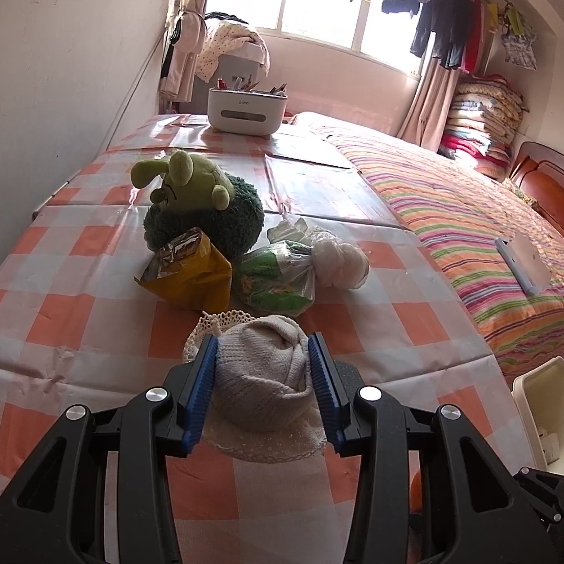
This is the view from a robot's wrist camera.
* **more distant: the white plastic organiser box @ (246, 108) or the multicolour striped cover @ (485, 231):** white plastic organiser box
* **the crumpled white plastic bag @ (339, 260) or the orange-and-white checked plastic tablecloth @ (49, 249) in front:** crumpled white plastic bag
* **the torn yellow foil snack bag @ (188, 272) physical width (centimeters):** 6.5
